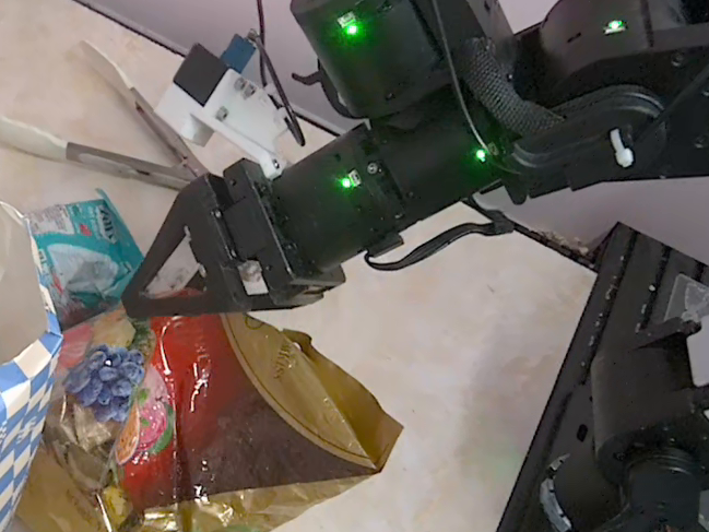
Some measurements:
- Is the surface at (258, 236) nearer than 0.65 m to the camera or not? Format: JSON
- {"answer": true}
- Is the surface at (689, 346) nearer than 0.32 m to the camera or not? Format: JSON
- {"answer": false}
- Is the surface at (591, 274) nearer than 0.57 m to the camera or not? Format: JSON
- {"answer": false}
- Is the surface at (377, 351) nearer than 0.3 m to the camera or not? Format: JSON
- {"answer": false}
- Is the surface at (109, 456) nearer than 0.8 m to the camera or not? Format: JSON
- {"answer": true}
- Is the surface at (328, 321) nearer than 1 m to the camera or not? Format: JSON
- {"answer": true}
